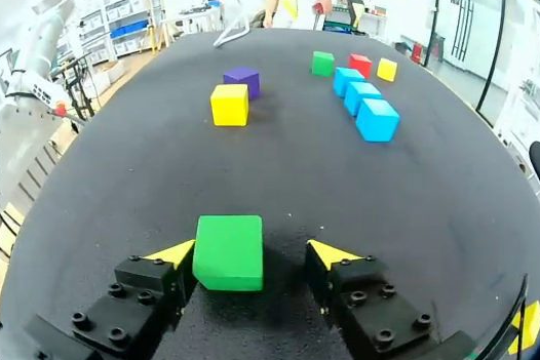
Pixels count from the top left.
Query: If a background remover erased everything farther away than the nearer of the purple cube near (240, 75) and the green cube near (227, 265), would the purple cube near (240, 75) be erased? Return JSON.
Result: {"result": "yes"}
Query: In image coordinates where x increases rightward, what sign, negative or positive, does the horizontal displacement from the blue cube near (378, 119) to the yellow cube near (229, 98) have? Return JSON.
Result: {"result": "negative"}
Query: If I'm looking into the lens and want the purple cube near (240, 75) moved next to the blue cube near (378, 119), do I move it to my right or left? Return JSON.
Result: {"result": "left"}
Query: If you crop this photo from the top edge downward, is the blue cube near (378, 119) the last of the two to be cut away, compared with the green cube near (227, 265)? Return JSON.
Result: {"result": "no"}
